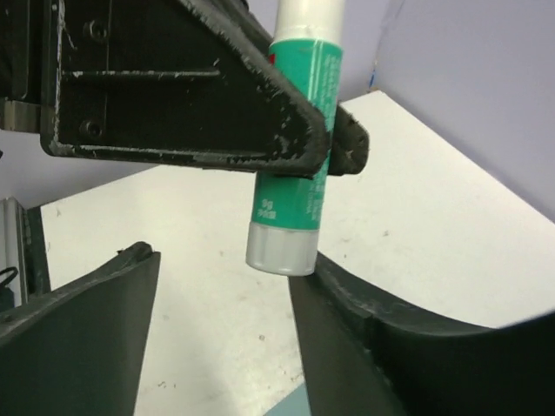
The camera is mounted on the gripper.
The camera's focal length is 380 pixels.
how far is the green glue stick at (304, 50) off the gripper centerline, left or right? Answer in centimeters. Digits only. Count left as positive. -2
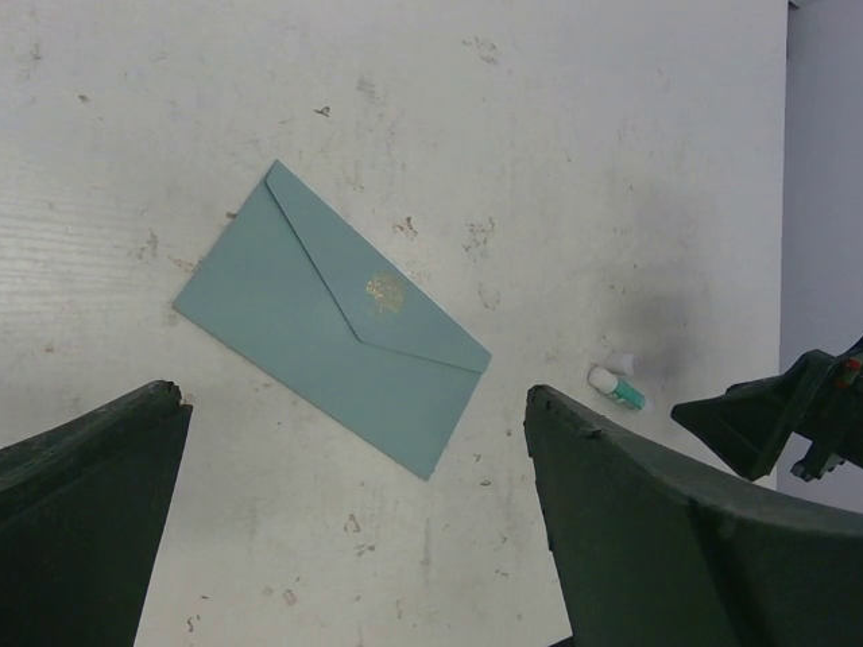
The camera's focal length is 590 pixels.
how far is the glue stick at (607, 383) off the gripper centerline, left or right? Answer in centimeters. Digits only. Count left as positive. -21
